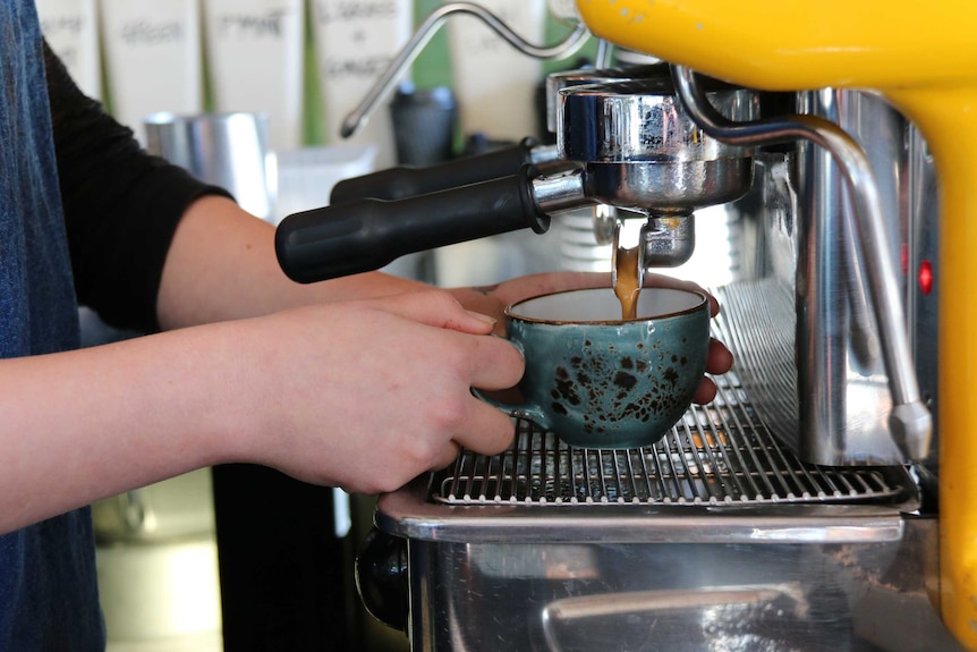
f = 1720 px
the teal ceramic cup at (608, 363) measured length: 11.3 cm
the chrome curved tube at (869, 236) grip opening: 1.1 cm
depth at the chrome curved tube at (869, 236): 68.8 cm
true distance the teal ceramic cup at (608, 363) to the chrome curved tube at (869, 236): 16.9 cm
